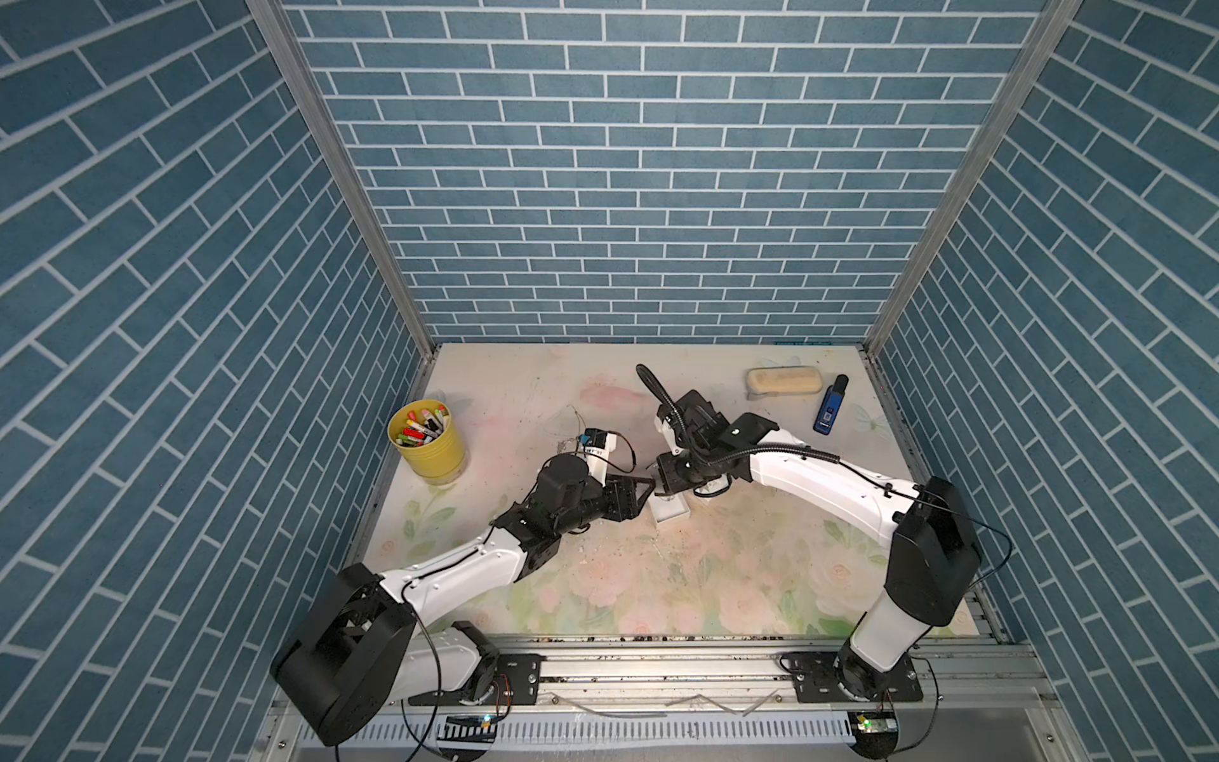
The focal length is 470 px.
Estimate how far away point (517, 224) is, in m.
1.004
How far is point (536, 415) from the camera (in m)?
1.093
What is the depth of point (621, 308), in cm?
117.6
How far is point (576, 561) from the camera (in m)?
0.878
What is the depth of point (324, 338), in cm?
85.3
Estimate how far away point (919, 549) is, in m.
0.442
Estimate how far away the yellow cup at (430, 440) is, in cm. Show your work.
Edges: (401, 401), (460, 478)
Real span ≈ 19.3 cm
Span in pixels = √((460 − 401)² + (478 − 401)²) = 97 px
Depth = focal length × real span ÷ span in pixels = 470 × 19.3 ÷ 97 = 93.5 cm
